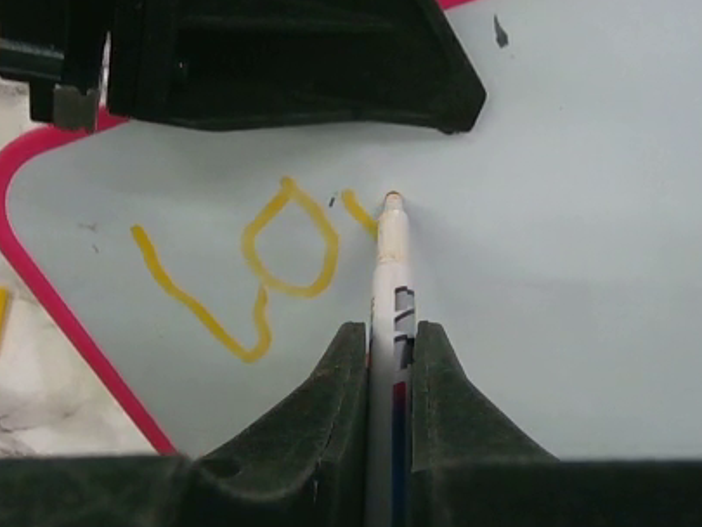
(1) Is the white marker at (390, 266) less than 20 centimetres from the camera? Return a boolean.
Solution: True
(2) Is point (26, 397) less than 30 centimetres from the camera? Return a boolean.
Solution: False
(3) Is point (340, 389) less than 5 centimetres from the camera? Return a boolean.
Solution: False
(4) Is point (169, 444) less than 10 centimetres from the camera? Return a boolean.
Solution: False
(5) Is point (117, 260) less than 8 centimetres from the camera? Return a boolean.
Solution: False
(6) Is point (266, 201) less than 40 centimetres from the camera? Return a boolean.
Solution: True
